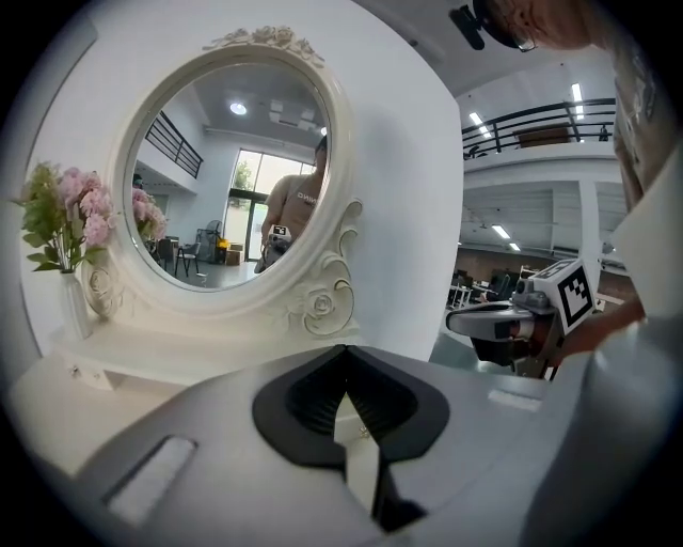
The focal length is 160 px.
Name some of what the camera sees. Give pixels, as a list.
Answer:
- railed mezzanine (540,110)

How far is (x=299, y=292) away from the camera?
31.8 centimetres

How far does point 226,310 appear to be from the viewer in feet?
0.842

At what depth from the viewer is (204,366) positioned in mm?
198

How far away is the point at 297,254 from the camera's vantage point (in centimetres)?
29.3

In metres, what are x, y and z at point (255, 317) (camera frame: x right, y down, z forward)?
(-0.174, 0.097, 0.292)

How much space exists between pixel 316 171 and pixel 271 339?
14.34 inches

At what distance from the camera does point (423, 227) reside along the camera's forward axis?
50.3 cm

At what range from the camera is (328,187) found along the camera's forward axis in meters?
0.297

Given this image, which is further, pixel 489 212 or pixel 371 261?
pixel 489 212

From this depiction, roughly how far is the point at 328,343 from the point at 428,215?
20.11 inches

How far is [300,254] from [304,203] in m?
0.104

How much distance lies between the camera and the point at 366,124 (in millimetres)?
338

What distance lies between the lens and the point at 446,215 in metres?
0.566

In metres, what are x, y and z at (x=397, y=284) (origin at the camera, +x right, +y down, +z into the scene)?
(0.169, 0.049, 0.489)

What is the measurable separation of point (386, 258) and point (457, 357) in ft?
6.834

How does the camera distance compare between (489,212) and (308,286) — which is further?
(489,212)

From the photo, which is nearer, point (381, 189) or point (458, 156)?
point (381, 189)
